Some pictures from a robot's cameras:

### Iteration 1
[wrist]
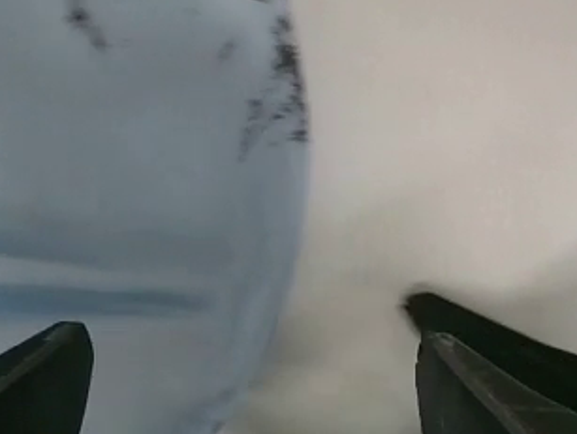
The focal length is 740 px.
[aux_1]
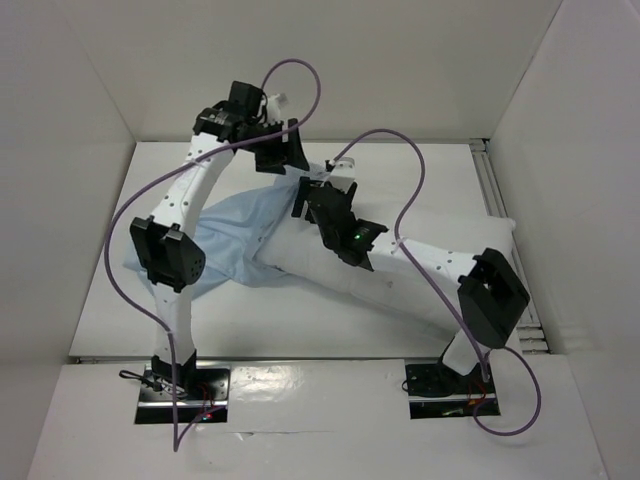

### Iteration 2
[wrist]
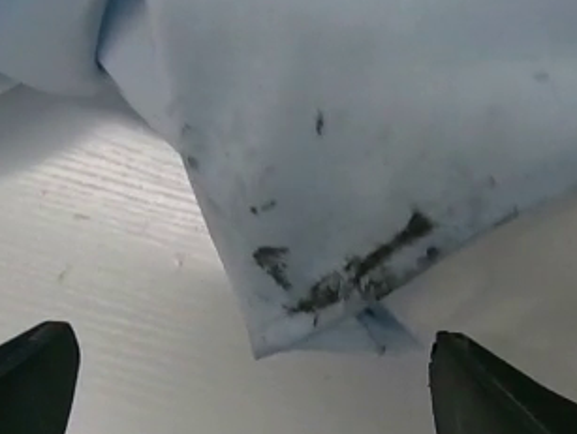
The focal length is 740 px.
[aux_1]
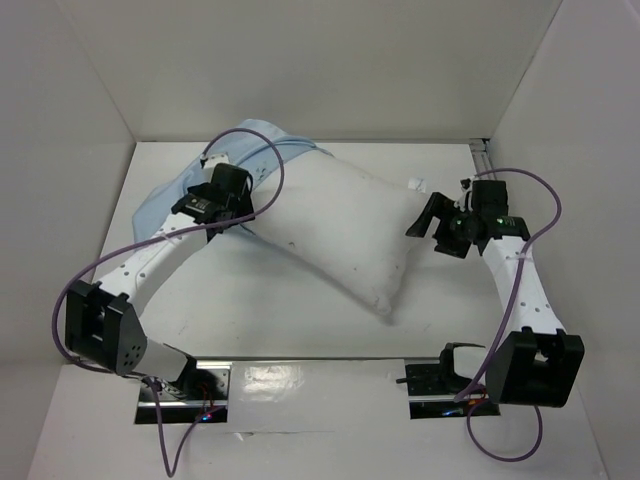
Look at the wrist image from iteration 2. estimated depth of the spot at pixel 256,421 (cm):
30.2
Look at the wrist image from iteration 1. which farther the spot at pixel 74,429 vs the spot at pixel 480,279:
spot at pixel 480,279
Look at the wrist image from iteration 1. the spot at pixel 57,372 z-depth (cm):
12.8
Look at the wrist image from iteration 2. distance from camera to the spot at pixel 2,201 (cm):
30.5
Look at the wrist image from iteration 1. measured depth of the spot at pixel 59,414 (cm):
12.8
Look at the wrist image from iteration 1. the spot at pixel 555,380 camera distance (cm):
21.7
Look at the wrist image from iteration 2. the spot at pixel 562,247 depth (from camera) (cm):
30.3
